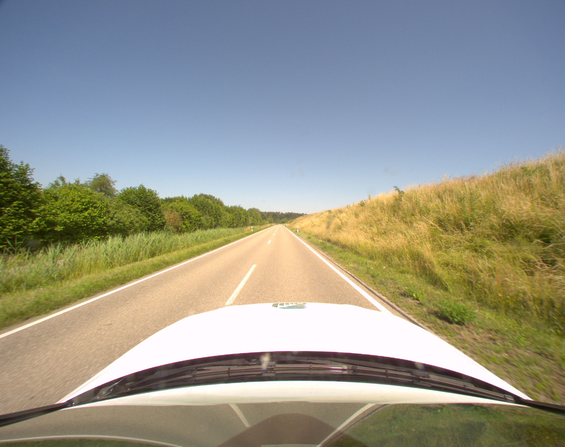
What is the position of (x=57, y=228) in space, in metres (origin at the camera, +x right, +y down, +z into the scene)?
(-12.48, 0.33, 11.51)

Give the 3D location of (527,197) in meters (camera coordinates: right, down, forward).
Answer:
(7.19, -0.73, 6.31)

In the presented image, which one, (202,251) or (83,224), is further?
(83,224)

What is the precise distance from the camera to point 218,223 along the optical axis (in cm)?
4082

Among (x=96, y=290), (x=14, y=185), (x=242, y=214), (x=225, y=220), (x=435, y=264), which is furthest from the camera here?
(x=242, y=214)

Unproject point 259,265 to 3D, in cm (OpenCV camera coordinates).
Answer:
(-99, 156, 774)

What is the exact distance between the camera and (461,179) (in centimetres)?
1366

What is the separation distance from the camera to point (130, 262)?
29.8 feet

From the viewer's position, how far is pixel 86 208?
13.3m

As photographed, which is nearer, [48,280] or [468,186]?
[48,280]

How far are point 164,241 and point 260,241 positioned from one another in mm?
7771

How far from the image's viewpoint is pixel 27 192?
10411 millimetres

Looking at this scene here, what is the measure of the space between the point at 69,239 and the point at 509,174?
2253cm

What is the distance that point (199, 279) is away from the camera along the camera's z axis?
19.4ft

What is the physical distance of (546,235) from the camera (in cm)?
487

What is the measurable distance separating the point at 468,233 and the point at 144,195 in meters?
22.5

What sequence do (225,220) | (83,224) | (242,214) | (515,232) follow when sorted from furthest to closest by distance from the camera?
(242,214)
(225,220)
(83,224)
(515,232)

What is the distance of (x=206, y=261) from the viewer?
881cm

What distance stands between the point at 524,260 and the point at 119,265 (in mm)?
12657

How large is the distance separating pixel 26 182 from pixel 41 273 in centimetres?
816

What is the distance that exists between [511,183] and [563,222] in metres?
3.31

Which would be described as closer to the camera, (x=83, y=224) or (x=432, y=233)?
(x=432, y=233)

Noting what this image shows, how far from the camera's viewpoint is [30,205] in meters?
10.6
